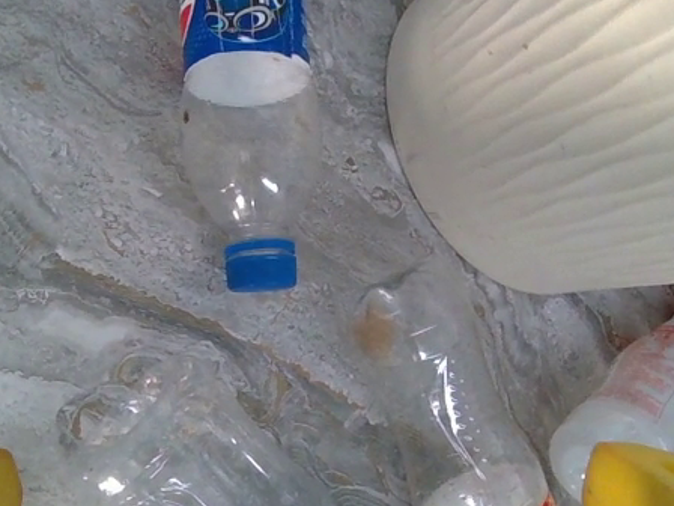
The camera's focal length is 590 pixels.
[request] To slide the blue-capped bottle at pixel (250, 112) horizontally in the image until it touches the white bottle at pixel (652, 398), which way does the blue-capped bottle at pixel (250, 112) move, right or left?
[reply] right
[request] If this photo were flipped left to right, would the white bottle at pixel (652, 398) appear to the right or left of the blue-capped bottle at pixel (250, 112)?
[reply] left
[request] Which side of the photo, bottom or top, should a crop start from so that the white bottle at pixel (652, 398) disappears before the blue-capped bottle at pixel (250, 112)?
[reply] bottom
